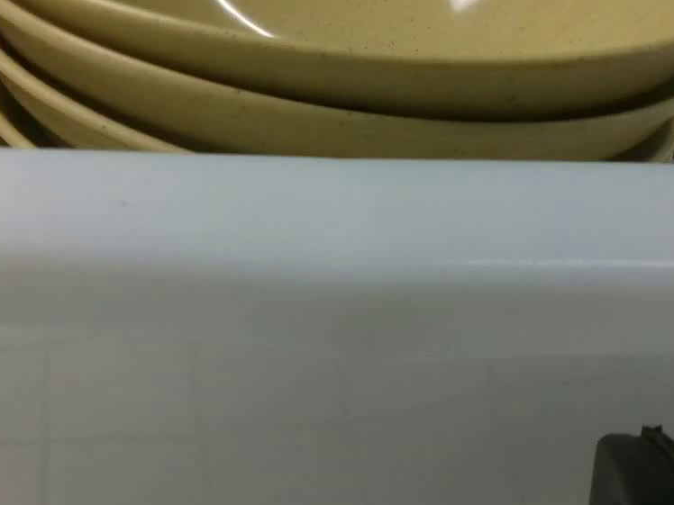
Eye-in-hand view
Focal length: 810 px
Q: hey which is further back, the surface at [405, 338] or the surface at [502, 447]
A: surface at [502, 447]
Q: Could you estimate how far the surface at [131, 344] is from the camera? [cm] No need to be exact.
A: 14
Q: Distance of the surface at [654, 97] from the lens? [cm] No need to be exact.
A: 19
